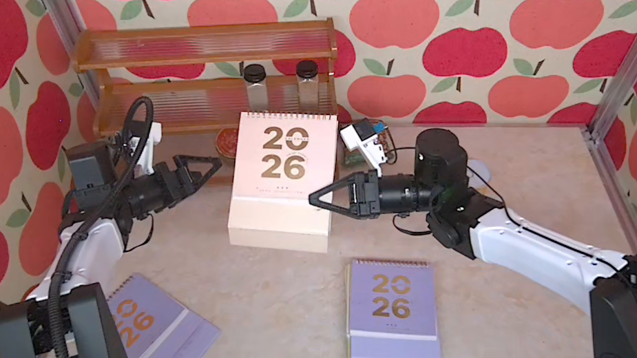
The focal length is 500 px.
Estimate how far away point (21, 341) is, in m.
0.455
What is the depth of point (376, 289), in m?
0.906
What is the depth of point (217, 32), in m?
1.015
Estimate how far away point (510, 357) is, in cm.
87.8
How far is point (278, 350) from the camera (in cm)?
89.0
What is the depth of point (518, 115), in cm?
123.8
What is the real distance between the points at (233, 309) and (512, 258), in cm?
53.9
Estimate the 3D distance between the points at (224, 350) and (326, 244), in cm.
31.1
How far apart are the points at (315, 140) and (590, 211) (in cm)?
66.8
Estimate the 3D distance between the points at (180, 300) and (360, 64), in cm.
62.9
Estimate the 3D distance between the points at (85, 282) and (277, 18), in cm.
71.1
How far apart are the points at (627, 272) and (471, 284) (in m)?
0.462
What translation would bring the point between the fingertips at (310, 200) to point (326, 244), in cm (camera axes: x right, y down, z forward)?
2.4, 6.4, -0.5
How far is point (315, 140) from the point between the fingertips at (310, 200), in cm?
9.2
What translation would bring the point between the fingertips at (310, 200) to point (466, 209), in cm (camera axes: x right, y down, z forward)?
21.2, 0.8, -7.0
